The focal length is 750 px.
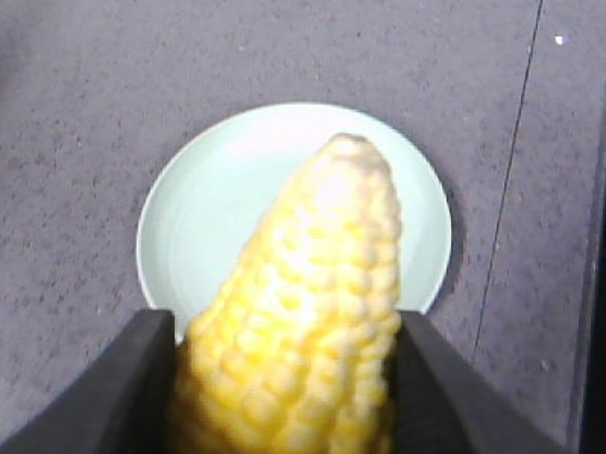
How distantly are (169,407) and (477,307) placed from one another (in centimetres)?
37.1

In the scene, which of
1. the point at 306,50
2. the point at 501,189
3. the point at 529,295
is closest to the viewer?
the point at 529,295

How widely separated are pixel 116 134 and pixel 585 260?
33.4 centimetres

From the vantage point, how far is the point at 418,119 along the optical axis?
53.7 centimetres

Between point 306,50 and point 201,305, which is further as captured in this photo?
point 306,50

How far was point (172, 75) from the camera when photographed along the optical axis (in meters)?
0.58

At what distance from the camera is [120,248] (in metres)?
0.50

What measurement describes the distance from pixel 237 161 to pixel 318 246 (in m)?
0.42

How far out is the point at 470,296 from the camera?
46.2cm

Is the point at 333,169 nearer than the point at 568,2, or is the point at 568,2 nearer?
the point at 333,169

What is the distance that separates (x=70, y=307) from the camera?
482 mm

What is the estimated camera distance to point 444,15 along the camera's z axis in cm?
58.7

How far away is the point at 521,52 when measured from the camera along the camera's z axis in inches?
22.04

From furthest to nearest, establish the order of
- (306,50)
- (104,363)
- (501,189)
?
(306,50) → (501,189) → (104,363)

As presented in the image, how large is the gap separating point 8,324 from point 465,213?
301 millimetres

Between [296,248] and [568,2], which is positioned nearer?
[296,248]

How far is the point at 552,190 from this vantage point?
0.50m

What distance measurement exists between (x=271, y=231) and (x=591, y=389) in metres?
0.37

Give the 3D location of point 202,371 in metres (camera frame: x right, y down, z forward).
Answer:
(-0.014, 0.020, 0.107)

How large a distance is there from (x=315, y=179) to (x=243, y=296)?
0.02 metres

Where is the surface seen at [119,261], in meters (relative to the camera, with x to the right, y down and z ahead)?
(-0.121, 0.023, 0.497)

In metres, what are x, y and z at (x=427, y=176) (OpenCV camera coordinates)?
(0.080, -0.032, 0.483)

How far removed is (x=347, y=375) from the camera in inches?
4.08
